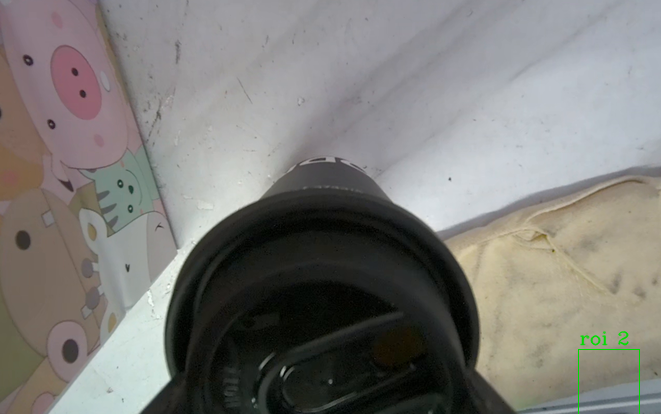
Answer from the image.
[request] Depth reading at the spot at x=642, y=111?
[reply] The camera is 0.185m from the spot at x=642, y=111.
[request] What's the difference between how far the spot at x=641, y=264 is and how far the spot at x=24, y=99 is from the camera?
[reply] It's 0.084m farther away.
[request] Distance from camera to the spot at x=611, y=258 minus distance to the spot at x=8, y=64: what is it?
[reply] 0.086m, approximately.
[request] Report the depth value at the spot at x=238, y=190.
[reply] Its depth is about 0.205m.
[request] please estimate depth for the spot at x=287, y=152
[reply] 0.196m or so.
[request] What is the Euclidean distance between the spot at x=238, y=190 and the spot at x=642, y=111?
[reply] It comes to 0.222m.
